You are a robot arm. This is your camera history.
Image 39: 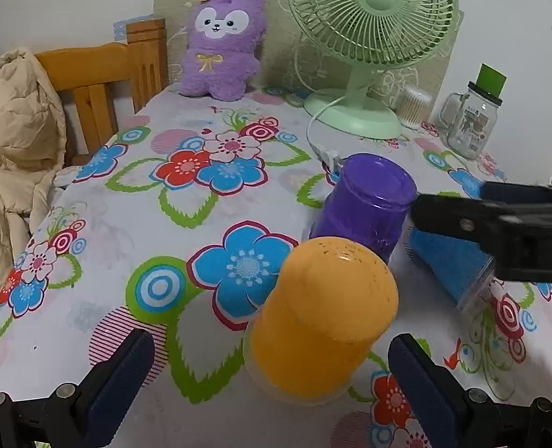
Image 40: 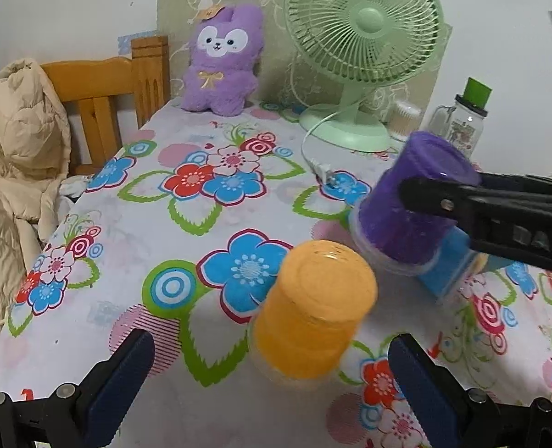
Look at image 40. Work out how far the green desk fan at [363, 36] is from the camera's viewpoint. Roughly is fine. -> 29 cm
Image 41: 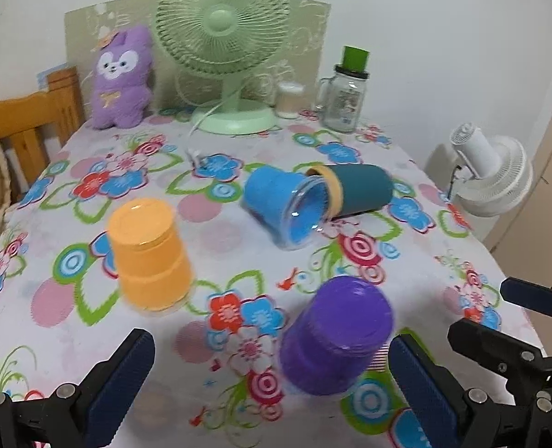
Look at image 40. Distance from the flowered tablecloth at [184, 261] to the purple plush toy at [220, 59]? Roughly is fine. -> 36 cm
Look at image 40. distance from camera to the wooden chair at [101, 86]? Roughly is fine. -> 47 cm
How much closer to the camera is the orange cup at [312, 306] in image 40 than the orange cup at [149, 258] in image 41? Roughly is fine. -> 5 cm
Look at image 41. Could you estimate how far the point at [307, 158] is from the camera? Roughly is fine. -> 45 cm
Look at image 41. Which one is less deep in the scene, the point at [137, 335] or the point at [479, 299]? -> The point at [137, 335]
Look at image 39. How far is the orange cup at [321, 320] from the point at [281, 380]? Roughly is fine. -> 6 cm
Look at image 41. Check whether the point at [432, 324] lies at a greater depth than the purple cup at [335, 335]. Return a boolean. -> True
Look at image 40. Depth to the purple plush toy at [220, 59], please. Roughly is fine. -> 41 cm
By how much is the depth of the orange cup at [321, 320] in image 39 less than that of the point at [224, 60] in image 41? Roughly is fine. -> 28 cm
